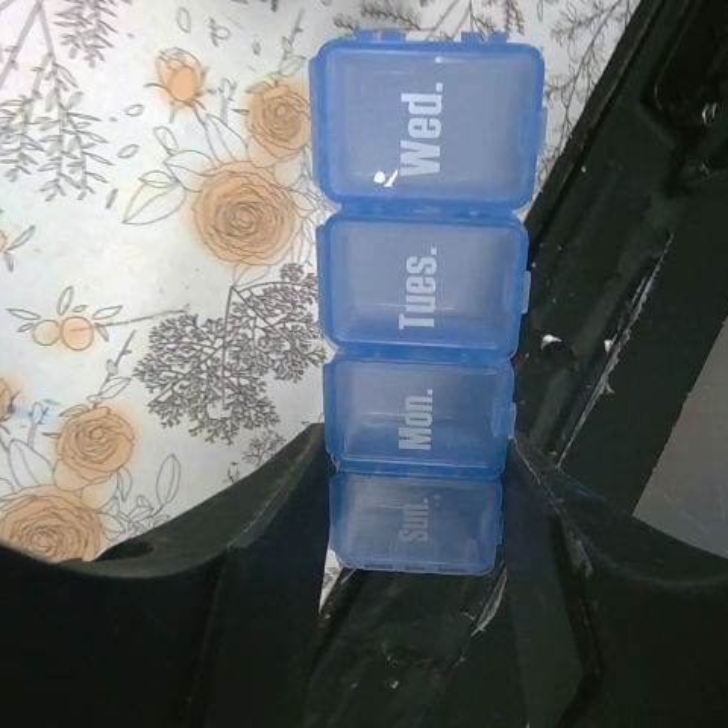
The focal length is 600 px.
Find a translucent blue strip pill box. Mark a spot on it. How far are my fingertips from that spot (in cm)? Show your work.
Where the fingertips would meet: pixel (416, 441), depth ≈ 14.9 cm
Translucent blue strip pill box: pixel (428, 129), depth ≈ 10.3 cm
Ahead = object depth - fingertip depth = 10.3 - 14.9 = -4.6 cm
Right of the fingertips ≈ 0.3 cm
Down from the fingertips ≈ -6.0 cm
Total distance = sqrt(ahead^2 + right^2 + down^2) = sqrt((-4.6)^2 + 0.3^2 + (-6.0)^2) = 7.6 cm
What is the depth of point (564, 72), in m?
0.278
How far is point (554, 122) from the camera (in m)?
0.278
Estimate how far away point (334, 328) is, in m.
0.120
